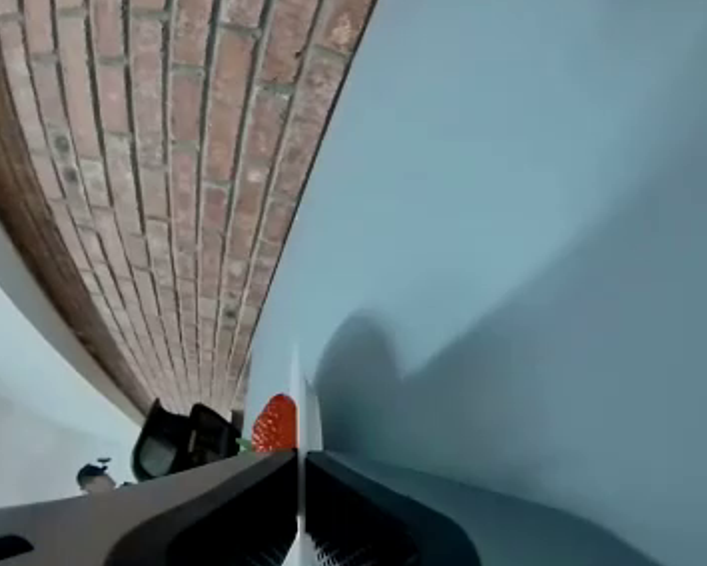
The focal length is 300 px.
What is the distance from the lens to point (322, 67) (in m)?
0.342

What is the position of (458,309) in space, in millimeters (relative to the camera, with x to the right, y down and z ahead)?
(40, 10, 114)

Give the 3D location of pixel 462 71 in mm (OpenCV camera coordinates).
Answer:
(56, -102, 131)

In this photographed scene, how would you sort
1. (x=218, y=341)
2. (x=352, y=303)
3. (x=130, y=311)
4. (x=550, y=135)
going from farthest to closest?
(x=218, y=341), (x=130, y=311), (x=352, y=303), (x=550, y=135)

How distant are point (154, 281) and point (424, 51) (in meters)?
0.753

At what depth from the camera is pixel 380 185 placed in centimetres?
20.3

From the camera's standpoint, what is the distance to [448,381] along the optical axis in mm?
110

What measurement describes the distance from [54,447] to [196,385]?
3650mm

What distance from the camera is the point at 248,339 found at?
914 millimetres

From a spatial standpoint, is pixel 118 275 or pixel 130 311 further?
pixel 130 311

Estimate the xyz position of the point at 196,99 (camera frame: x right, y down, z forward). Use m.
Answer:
(-0.208, -0.262, 0.350)

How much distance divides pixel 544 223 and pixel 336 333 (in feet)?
0.560

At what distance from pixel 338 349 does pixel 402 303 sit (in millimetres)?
85

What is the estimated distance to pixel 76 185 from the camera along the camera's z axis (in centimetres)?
41.6

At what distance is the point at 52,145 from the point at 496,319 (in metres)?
0.661

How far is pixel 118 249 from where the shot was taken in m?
0.561

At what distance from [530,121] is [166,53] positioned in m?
0.431

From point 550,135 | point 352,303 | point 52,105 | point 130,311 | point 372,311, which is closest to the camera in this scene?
point 550,135

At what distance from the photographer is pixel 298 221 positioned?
49.4 cm

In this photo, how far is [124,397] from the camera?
57.33 inches

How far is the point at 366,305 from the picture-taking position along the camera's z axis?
19.0 cm

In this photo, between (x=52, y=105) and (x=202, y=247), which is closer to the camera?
(x=52, y=105)

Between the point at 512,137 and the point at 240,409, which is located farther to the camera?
the point at 240,409
